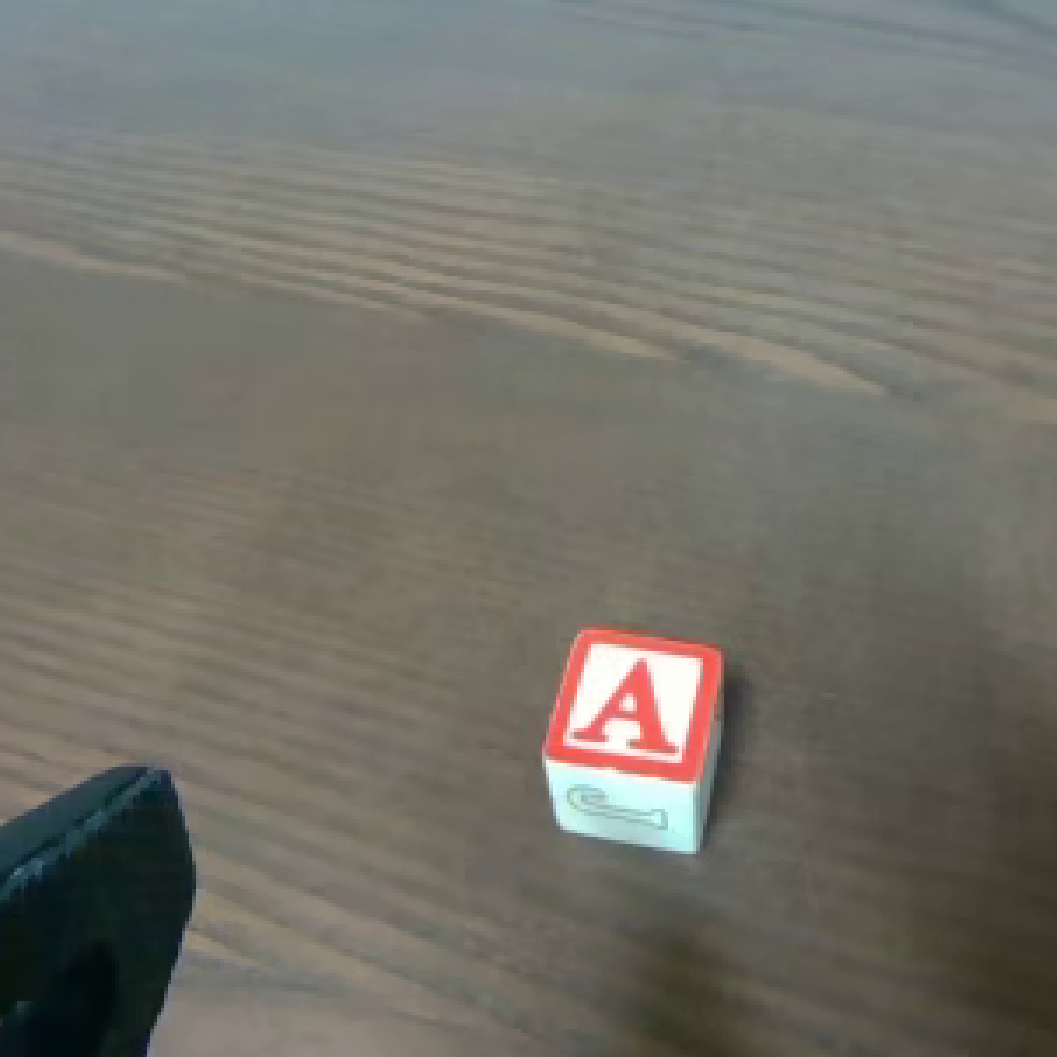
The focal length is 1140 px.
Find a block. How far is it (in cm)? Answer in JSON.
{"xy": [631, 747], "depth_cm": 21.3}
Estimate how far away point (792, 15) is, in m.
0.474
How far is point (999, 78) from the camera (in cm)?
43.6
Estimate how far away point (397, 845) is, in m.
0.232
